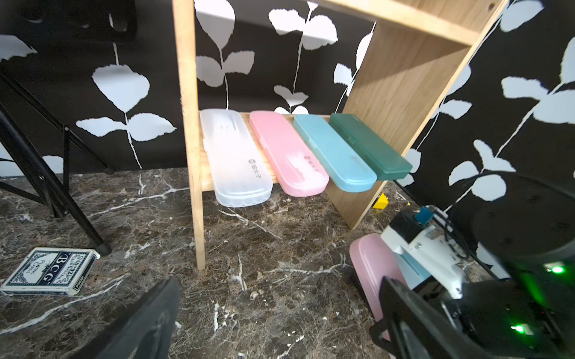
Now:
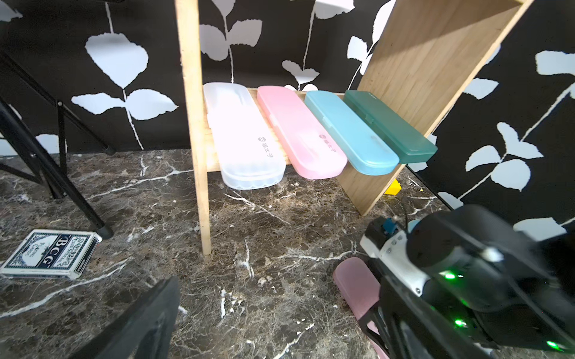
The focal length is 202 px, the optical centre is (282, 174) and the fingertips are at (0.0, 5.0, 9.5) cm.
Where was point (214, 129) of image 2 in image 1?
[208, 152]
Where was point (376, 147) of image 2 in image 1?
[356, 166]
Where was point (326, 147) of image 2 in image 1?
[310, 168]
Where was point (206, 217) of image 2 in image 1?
[201, 233]
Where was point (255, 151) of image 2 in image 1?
[245, 172]
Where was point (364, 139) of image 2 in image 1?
[345, 159]
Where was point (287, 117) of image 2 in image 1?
[275, 140]
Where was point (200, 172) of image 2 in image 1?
[195, 191]
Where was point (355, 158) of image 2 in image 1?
[336, 177]
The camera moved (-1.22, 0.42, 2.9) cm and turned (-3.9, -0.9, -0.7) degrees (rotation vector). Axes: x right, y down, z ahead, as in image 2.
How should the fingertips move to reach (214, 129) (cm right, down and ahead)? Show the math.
Match in image 1: (208, 152)
Lens distortion: small
Corrected for the turn = (208, 152) rotated by (3.9, 0.9, 0.7) degrees = (211, 137)
Shift in y = 137 - 129 = 8 px, too small to triangulate
Depth by eye ~ 25.5 cm
Right of the camera ~ -8.5 cm
Down from the camera ~ -5.3 cm
Offset = (right, down, depth) - fingertips = (-8.5, -5.3, 25.5) - (0.0, 5.0, 9.5) = (-8.5, -10.3, 16.0) cm
Between the fingers? no
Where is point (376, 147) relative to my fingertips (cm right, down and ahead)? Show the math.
Match in image 1: (356, 166)
Lens distortion: small
Corrected for the turn = (356, 166) rotated by (3.9, 0.9, 0.7) degrees = (360, 153)
Shift in x = 360 - 376 = -16 px
Pixels from centre = 360 - 282 = 78 px
Depth = (focal length * move right - pixels from centre * move ahead) / shift = (202 * (-1.22) - 78 * 2.9) / (-16) = (-246.44 - 226.2) / (-16) = -472.64 / (-16) = 29.5 cm
Right of the camera ~ 13.8 cm
Down from the camera ~ -3.6 cm
Offset = (right, down, depth) - fingertips = (13.8, -3.6, 29.5) - (0.0, 5.0, 9.5) = (13.8, -8.6, 20.0) cm
Between the fingers? no
